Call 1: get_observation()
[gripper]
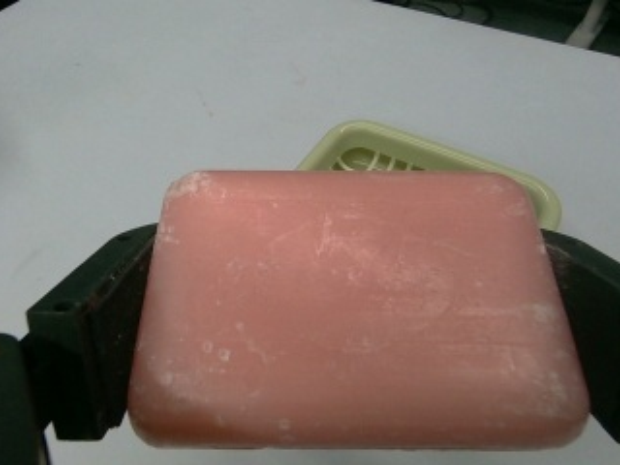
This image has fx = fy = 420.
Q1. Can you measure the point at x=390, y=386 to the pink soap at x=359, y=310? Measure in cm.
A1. 1.3 cm

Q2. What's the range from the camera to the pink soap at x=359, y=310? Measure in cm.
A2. 7.0 cm

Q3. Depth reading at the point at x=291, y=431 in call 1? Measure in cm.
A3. 6.4 cm

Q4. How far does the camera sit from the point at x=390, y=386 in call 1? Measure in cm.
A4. 6.5 cm

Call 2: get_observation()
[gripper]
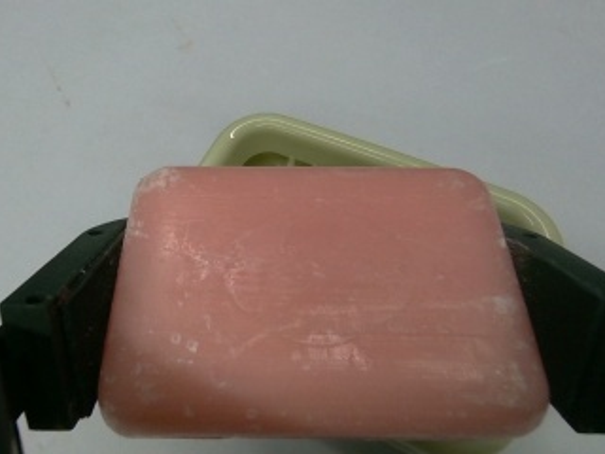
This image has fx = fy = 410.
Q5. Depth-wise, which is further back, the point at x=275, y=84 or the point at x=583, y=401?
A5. the point at x=275, y=84

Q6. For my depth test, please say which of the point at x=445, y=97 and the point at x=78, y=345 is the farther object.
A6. the point at x=445, y=97

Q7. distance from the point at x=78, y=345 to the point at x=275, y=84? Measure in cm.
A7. 17.0 cm

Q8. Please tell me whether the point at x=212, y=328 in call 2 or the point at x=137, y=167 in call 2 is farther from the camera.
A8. the point at x=137, y=167 in call 2

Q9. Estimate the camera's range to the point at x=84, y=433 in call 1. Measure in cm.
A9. 6.7 cm

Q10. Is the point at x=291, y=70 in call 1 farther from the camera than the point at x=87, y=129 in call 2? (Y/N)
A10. Y

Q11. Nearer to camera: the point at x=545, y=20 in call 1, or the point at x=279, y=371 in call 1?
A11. the point at x=279, y=371 in call 1

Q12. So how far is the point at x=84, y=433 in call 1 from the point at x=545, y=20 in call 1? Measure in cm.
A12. 176.8 cm

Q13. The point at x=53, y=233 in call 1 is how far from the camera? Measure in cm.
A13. 25.7 cm

